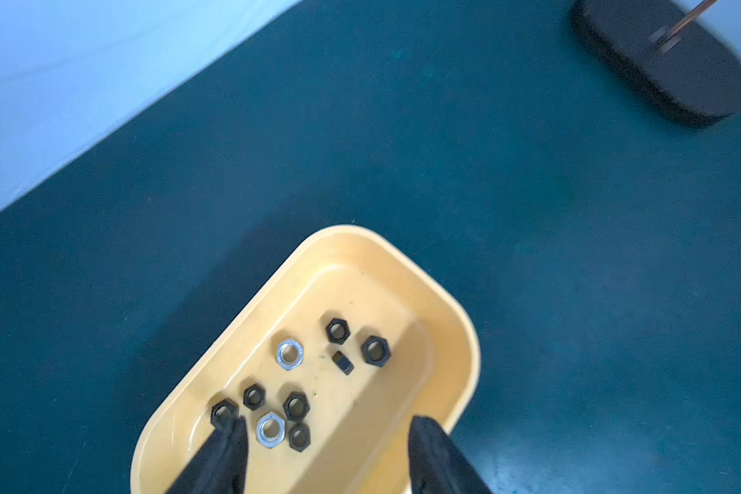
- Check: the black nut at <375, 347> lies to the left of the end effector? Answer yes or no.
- no
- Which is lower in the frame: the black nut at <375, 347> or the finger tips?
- the finger tips
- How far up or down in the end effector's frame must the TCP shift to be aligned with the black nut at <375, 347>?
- down by 12.3 cm
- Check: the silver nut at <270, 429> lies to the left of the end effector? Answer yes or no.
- yes
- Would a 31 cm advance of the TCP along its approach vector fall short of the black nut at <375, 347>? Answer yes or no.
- no
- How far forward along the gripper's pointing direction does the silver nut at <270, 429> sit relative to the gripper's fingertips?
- 12.3 cm
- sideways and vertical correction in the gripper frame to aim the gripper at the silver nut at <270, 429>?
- left by 4.9 cm, then down by 16.6 cm
